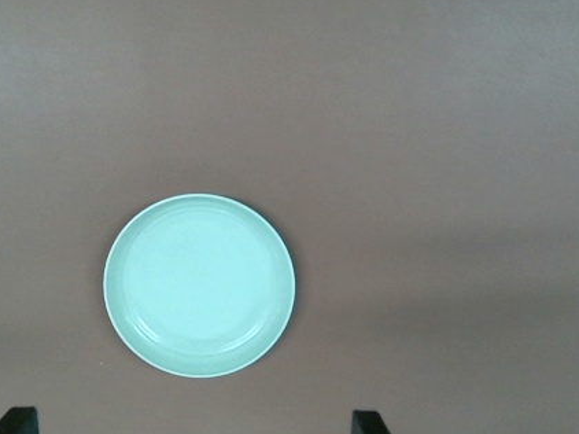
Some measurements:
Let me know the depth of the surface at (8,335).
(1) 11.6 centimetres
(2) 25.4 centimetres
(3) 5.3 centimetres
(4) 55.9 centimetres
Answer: 4
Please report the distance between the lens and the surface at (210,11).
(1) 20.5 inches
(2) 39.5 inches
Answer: 1
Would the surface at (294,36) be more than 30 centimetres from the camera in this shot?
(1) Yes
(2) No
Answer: 1
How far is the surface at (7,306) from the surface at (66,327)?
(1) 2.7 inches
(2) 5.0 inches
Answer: 1
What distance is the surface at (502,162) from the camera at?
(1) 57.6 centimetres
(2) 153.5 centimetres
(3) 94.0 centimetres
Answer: 1
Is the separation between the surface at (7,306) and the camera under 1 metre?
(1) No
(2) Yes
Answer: 2
